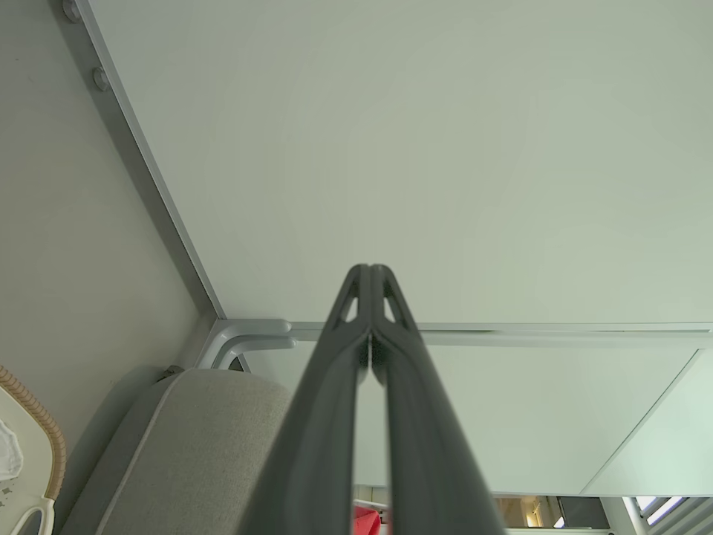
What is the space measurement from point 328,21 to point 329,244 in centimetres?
37.4

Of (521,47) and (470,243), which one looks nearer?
(521,47)

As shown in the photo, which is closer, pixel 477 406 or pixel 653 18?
pixel 653 18

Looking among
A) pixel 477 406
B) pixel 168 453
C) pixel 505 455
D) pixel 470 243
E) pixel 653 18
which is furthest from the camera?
pixel 505 455

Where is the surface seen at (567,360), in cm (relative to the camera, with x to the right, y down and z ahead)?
(52.1, 22.7, 88.5)

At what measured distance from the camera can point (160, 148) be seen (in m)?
0.607

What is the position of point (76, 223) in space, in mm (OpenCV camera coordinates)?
(-440, -70, 561)

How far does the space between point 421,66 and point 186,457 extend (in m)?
0.652

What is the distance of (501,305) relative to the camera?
0.780m

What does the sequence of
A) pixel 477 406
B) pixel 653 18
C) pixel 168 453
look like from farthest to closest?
1. pixel 477 406
2. pixel 168 453
3. pixel 653 18

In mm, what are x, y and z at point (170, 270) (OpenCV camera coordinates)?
(-409, 5, 801)

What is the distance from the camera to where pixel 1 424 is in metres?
0.356

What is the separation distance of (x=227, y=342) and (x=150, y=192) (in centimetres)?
40.5

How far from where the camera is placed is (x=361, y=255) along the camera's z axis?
719mm

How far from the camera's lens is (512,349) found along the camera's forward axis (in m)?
0.878

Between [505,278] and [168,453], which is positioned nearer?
[168,453]

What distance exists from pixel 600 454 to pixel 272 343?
1.146 meters

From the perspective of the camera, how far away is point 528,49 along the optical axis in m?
0.460

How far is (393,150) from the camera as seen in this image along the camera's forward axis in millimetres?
572

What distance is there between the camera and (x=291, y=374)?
102.8 cm

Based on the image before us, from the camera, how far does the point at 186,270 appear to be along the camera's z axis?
863 millimetres

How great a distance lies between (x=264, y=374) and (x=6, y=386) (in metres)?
0.738

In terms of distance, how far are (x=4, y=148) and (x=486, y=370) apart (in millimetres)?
1024
